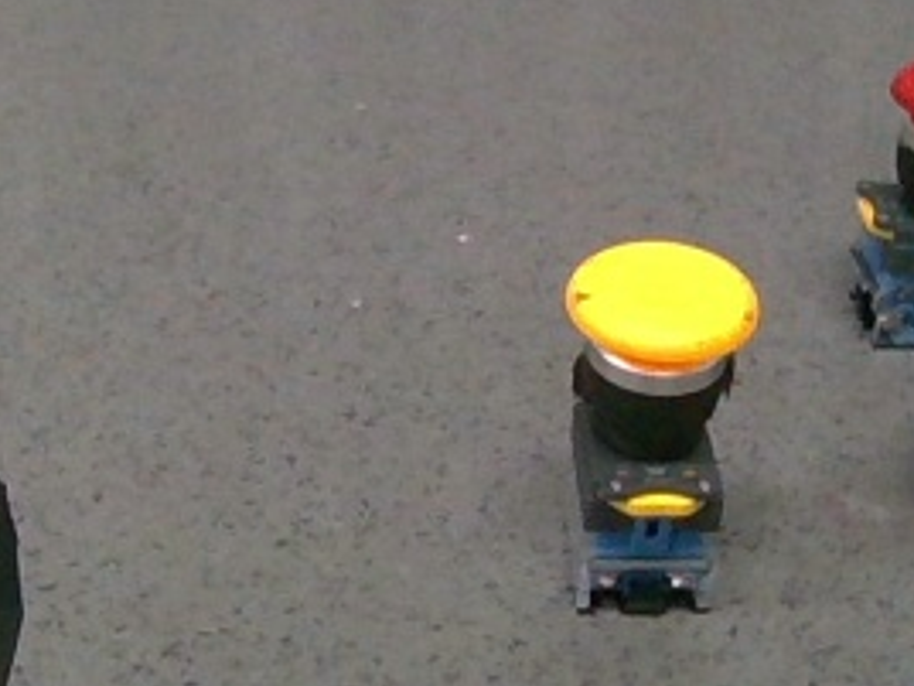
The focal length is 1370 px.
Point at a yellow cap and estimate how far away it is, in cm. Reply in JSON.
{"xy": [656, 302], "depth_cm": 27.6}
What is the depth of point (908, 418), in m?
0.36
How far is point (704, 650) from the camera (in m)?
0.29
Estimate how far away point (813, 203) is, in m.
0.46
